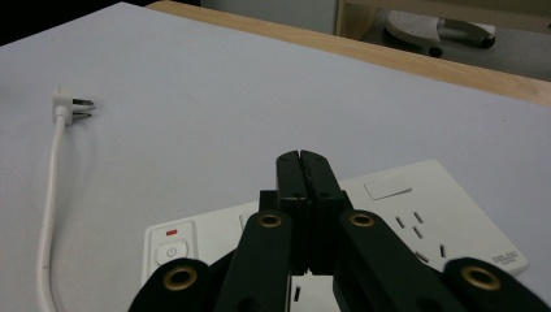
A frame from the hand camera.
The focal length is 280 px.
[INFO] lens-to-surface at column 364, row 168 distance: 237 mm
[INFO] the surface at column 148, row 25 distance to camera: 481 mm
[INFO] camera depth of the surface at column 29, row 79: 375 mm
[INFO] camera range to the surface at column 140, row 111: 312 mm
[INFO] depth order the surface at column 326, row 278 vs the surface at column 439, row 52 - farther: The surface at column 439, row 52
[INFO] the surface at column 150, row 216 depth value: 216 mm
